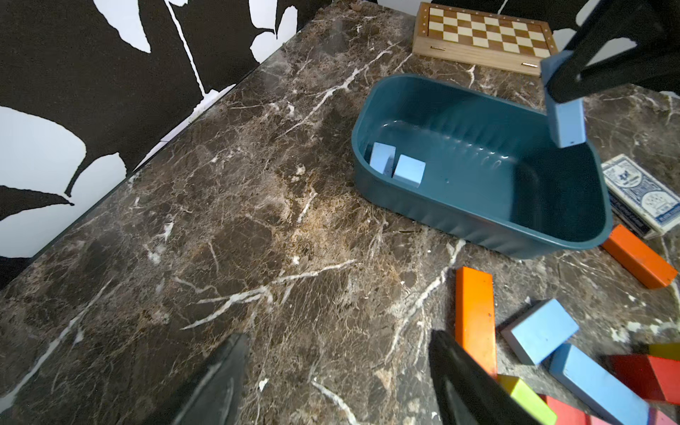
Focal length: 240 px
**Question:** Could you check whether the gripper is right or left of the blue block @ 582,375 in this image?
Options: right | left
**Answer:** left

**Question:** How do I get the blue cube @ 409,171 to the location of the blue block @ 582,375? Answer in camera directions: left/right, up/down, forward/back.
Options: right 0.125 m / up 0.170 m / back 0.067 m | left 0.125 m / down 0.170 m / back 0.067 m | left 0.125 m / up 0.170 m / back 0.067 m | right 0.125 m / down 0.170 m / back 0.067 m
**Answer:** right 0.125 m / down 0.170 m / back 0.067 m

